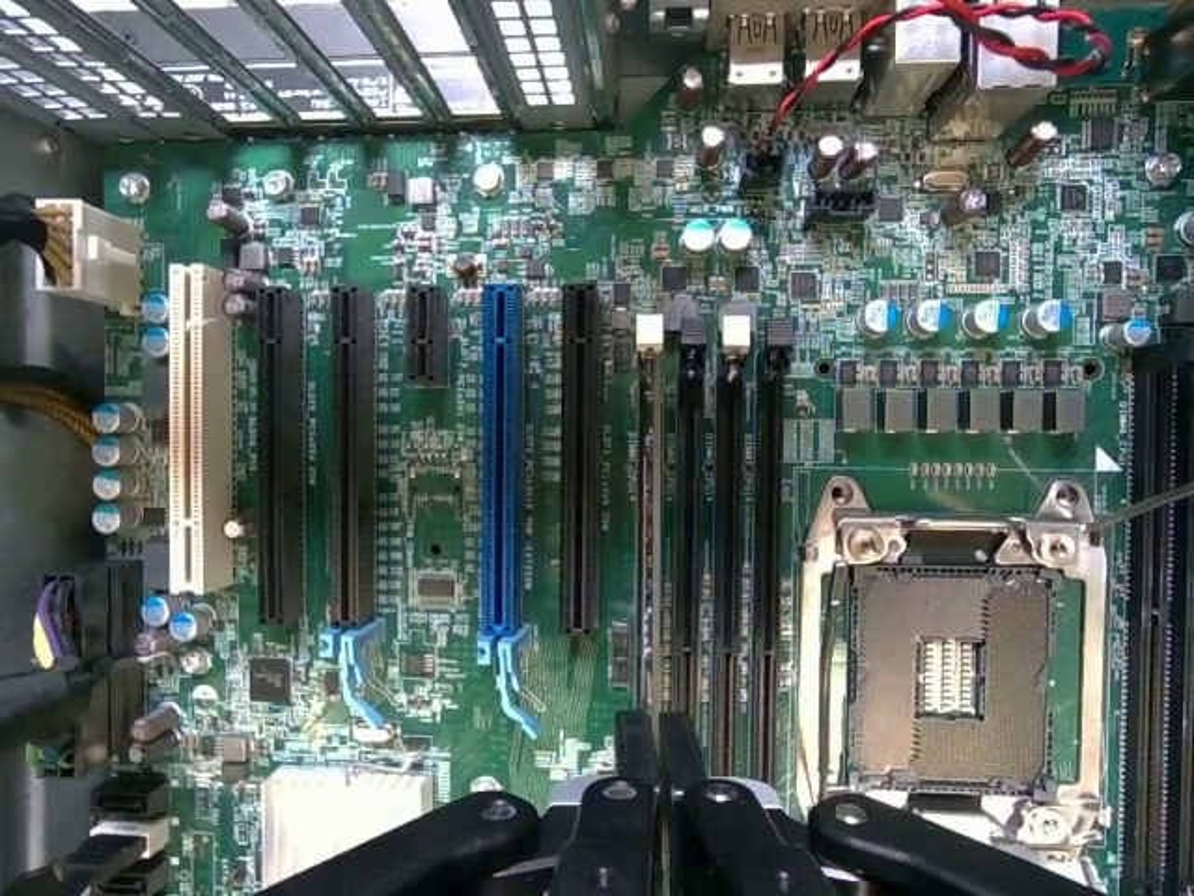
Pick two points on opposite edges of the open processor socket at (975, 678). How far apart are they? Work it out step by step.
Real size ≈ 7.7 cm
Endpoints: (799, 676), (1103, 681)
Apparent size = √((1103 - 799)² + (681 - 676)²) = 304 px
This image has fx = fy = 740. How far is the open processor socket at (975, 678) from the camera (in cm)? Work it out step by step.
Depth = focal length · real size / apparent size = 740 · 7.7 / 304 = 18.7 cm
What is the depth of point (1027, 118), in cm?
18.5
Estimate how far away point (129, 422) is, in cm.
20.0
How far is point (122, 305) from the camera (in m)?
0.198
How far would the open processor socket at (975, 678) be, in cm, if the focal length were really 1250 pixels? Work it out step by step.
Depth = focal length · real size / apparent size = 1250 · 7.7 / 304 = 31.7 cm
